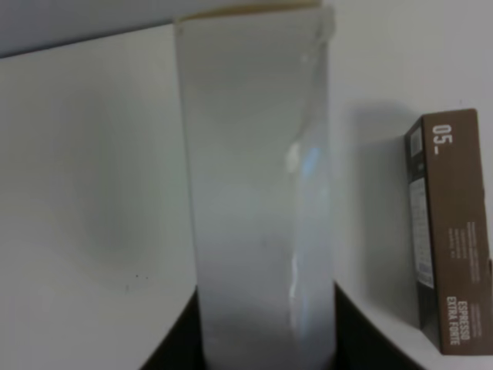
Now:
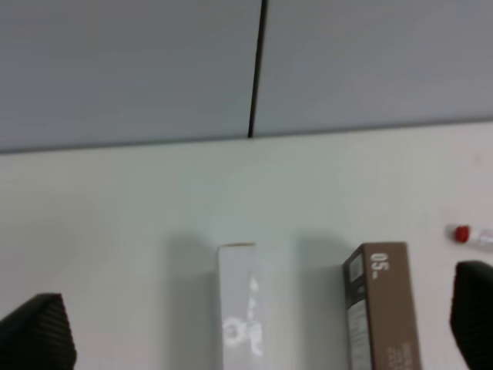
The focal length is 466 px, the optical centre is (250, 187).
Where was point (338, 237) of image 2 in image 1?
[400, 104]
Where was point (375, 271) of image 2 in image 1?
[437, 146]
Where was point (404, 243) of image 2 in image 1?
[474, 110]
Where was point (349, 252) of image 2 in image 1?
[411, 122]
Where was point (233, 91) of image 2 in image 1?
out of view
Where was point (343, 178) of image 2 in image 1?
[407, 32]
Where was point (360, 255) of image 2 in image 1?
[419, 128]
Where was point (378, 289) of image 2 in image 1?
[440, 166]
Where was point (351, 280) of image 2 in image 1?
[412, 155]
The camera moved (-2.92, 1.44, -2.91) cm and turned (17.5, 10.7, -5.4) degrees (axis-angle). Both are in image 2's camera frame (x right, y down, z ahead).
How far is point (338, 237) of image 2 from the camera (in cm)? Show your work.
In image 1: (400, 104)
Lens distortion: small
Without the rotation = (400, 104) rotated by (-17.5, -10.7, 5.4) degrees = (308, 258)
Shift in x = 308 - 338 = -30 px
Pixels from centre = 308 - 250 = 58 px
Depth = (focal length × move right - pixels from centre × move ahead) / shift = (466 × (-2.92) - 58 × (-2.91)) / (-30) = (-1360.72 - (-168.78)) / (-30) = -1191.94 / (-30) = 39.7 cm
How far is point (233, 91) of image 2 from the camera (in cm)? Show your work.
In image 1: out of view, so can't triangulate
Depth ≈ 33.8 cm
